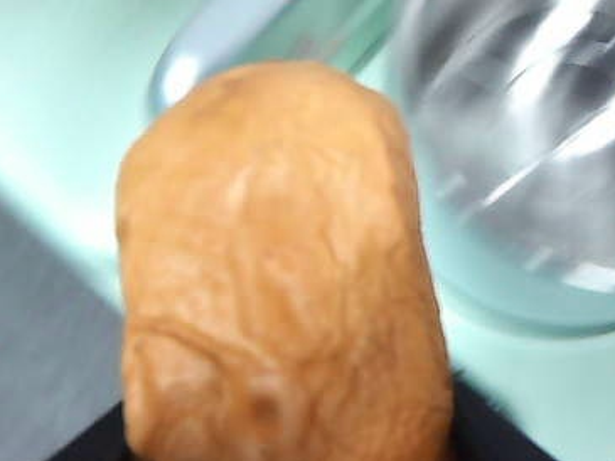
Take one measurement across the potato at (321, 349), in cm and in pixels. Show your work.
True size ~ 4.3 cm
Edge pixels: (123, 367), (443, 339)
Apparent size = sqrt((443 - 123)**2 + (367 - 339)**2) = 321 px
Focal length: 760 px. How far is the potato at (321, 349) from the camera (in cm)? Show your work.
Distance = focal length * true size / apparent size = 760 * 4.3 / 321 = 10.2 cm
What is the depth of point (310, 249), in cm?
9.9
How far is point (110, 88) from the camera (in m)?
0.30
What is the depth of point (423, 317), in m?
0.10
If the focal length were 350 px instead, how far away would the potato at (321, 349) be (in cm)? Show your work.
Distance = focal length * true size / apparent size = 350 * 4.3 / 321 = 4.7 cm
